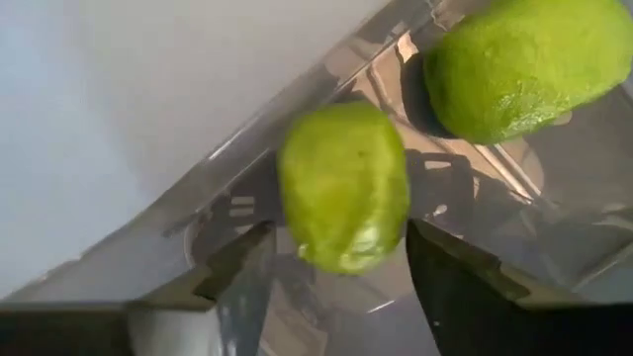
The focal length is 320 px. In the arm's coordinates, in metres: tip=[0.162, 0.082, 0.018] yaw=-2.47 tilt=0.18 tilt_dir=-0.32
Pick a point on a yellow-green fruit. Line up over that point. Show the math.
Yellow-green fruit: at (341, 163)
Spot straight below the gripper: (347, 232)
Error right in the image ≈ -0.002 m
Error up in the image ≈ 0.025 m
Image right, in the arm's axes = (cos(yaw), sin(yaw)) = (cos(-2.47), sin(-2.47)) = (-0.783, -0.622)
Image up, in the arm's axes = (-sin(yaw), cos(yaw)) = (0.622, -0.783)
Move = error right · image right + error up · image up = -0.002 · (-0.783, -0.622) + 0.025 · (0.622, -0.783) = (0.017, -0.018) m
New position = tip + move = (0.162, 0.082) + (0.017, -0.018) = (0.179, 0.064) m
Length of the move = √(0.017² + (-0.018)²) = 0.025 m
Lined up already (within 0.02 m)? 0.025 ≥ 0.02, so no
